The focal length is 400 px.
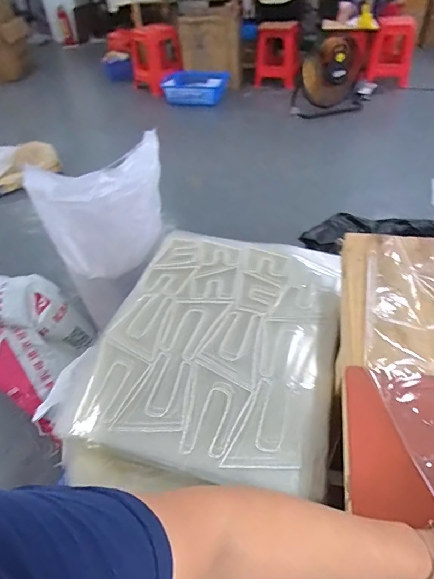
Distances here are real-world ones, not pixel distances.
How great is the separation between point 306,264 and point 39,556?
80.9 cm

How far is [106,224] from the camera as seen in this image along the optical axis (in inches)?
43.23

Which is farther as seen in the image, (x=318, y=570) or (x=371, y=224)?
(x=371, y=224)

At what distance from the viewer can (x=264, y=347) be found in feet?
2.456

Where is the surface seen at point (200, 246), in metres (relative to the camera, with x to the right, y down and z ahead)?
(-0.042, -0.109, 0.999)

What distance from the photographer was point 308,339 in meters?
0.756

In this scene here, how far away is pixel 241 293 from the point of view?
0.853m

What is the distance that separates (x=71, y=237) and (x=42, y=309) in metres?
0.328

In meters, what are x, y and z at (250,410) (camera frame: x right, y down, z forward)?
(0.056, 0.203, 0.665)

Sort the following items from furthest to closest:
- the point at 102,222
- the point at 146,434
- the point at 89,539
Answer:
the point at 102,222 → the point at 146,434 → the point at 89,539

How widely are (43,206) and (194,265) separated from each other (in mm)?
489

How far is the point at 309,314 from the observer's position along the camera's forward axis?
31.18 inches

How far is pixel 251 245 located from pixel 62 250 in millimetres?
548

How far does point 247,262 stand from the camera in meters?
0.929

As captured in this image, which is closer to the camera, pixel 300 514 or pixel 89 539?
pixel 89 539

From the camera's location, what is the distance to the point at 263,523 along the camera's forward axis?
0.316 metres

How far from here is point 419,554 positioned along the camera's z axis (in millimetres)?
343

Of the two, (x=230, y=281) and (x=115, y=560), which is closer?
(x=115, y=560)

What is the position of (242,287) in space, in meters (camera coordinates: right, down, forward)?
(0.055, -0.005, 0.868)

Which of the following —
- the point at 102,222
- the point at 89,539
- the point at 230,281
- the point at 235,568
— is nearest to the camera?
the point at 89,539

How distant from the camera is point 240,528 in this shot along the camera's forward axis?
0.311m

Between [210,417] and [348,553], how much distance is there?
34.7cm

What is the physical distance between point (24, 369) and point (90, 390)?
2.081 feet
